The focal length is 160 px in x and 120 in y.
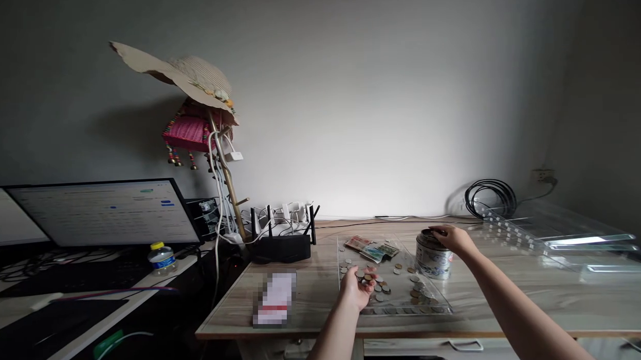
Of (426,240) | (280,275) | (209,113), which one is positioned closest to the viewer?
(426,240)

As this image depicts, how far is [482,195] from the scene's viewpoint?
90.3 cm

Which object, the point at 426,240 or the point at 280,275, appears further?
the point at 280,275

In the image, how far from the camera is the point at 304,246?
61.3 centimetres

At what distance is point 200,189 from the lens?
3.126ft

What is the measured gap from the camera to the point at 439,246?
0.429 m

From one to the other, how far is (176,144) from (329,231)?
2.911 feet

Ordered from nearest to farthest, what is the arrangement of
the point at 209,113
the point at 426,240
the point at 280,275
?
1. the point at 426,240
2. the point at 280,275
3. the point at 209,113

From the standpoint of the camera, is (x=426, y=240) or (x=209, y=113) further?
(x=209, y=113)

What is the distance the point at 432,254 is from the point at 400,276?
136 mm

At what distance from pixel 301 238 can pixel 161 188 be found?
565 mm

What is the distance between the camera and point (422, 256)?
1.528ft

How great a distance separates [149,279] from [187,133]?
720 millimetres

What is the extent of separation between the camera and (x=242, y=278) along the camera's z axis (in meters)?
0.518

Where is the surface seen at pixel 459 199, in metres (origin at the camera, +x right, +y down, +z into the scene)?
(0.821, 0.156, 0.900)

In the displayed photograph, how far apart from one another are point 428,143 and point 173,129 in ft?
4.945

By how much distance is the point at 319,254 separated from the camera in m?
0.641

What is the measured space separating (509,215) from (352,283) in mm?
1101

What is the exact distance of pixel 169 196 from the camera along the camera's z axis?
2.018ft

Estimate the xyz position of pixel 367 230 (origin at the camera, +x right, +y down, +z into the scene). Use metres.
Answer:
(0.243, 0.346, 0.817)

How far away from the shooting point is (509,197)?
885 mm

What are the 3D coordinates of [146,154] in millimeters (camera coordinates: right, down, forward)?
(-973, -195, 956)
